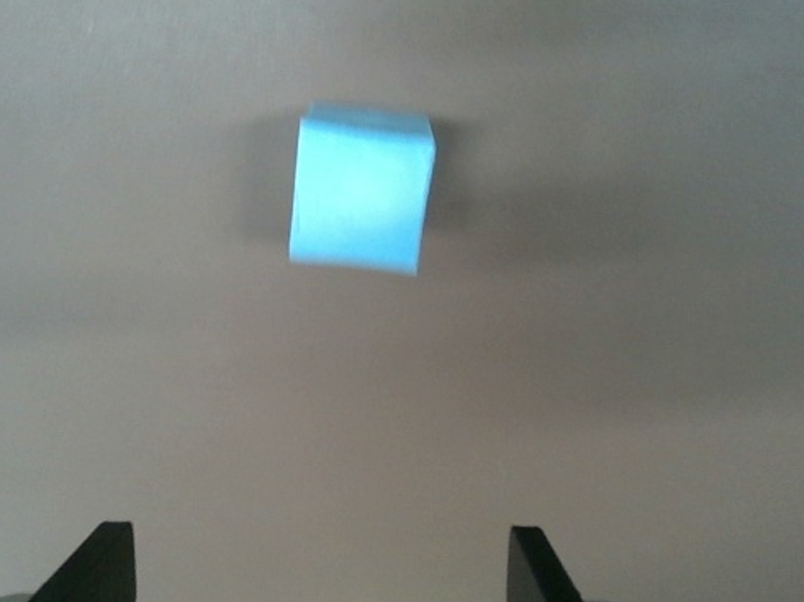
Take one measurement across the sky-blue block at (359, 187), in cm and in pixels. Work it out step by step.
True size ≈ 5.8 cm
Edges: (295, 181), (427, 195)
Apparent size = sqrt((427 - 295)^2 + (195 - 181)^2) = 133 px
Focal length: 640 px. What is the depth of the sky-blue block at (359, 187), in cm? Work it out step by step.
Distance from the camera = focal length * true size / apparent size = 640 * 5.8 / 133 = 27.9 cm
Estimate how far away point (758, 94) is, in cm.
31.0
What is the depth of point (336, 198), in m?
0.28
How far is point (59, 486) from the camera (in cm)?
42.3
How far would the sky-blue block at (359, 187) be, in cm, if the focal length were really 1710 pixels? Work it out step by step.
Distance from the camera = focal length * true size / apparent size = 1710 * 5.8 / 133 = 74.6 cm
